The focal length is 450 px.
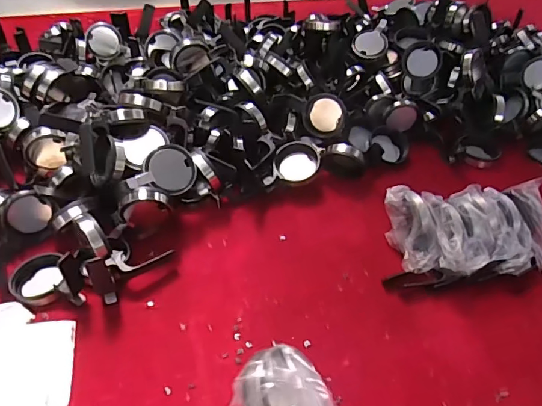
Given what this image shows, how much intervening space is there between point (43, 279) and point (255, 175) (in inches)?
12.98

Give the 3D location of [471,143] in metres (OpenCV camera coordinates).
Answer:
(0.371, -0.110, 0.827)

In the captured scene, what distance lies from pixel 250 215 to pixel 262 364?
347 mm

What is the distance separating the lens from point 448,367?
19.88 inches

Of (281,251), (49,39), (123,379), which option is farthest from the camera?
(49,39)

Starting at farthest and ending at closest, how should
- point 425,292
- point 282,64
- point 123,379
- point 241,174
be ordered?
point 282,64 → point 241,174 → point 425,292 → point 123,379

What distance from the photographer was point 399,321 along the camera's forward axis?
55.1 centimetres

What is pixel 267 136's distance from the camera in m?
0.719

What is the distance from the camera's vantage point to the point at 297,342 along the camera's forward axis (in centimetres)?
53.0

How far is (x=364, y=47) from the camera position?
92.2 cm

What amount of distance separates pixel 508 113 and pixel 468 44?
0.705ft

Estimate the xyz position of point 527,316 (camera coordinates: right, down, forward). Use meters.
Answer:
(0.311, 0.137, 0.543)

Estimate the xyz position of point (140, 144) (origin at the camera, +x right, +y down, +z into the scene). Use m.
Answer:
(-0.182, -0.082, 0.631)

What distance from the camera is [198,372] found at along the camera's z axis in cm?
50.3

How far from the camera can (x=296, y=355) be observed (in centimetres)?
36.7

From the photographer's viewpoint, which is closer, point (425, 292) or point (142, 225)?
point (425, 292)

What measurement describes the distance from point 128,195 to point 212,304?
179mm

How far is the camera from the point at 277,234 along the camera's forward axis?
2.156ft

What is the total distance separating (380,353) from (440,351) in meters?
0.070

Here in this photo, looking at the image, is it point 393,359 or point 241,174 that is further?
point 241,174

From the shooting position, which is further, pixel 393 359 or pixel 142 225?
pixel 142 225

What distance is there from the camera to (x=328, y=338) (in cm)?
53.1

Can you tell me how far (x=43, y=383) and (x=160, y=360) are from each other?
4.90 inches
